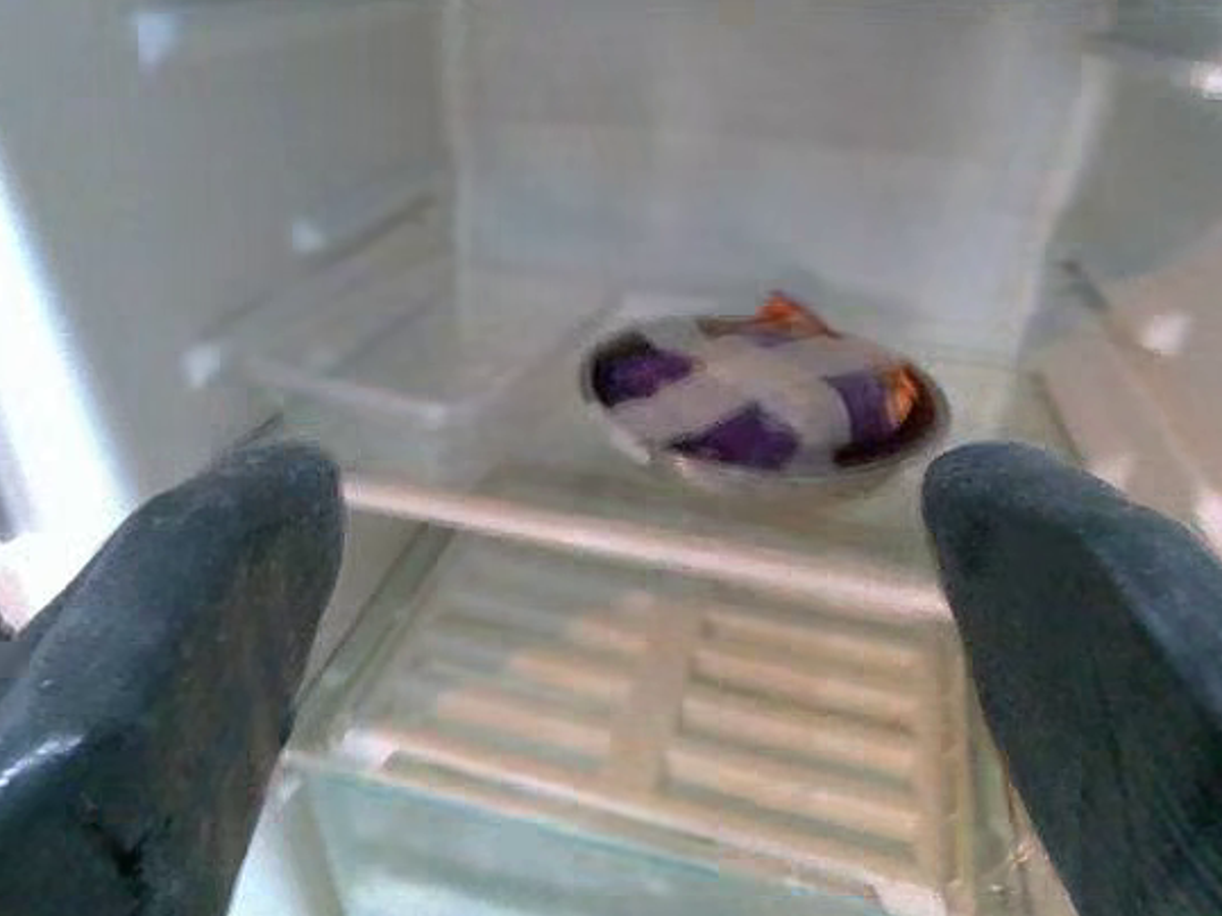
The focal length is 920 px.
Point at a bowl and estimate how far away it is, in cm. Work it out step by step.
Location: (762, 391)
Edge pixels: (586, 397), (935, 387)
Size in pixels = √((935 - 586)² + (397 - 387)²) = 349 px
Real size ≈ 16.2 cm
Depth = focal length × real size / size in pixels = 920 × 16.2 / 349 = 42.7 cm
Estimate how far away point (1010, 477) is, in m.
0.09
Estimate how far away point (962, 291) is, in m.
0.52
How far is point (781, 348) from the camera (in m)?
0.44
